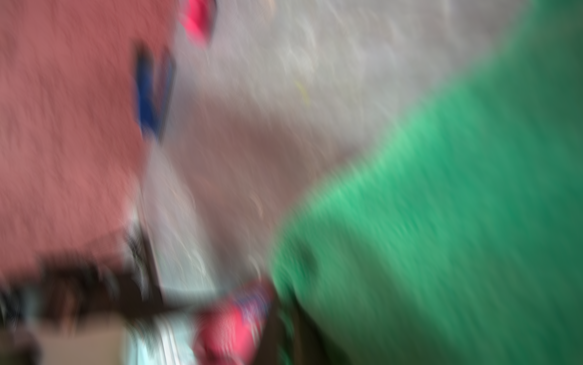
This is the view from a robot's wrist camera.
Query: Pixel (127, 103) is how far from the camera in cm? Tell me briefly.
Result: Its depth is about 50.1 centimeters.
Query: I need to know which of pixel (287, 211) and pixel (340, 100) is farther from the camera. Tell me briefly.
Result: Pixel (287, 211) is deeper.
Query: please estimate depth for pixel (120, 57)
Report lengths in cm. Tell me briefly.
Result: Depth: 46.2 centimeters.
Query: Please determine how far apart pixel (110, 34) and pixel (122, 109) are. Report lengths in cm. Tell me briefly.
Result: The distance is about 14.7 centimeters.
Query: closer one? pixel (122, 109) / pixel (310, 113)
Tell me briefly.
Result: It looks like pixel (310, 113) is nearer.
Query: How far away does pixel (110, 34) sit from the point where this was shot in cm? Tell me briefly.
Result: Depth: 43.9 centimeters.
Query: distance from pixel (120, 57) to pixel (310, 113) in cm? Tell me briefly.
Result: I get 55.9 centimeters.
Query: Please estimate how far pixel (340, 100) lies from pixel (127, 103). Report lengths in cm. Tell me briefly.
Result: Somewhere around 58.8 centimeters.
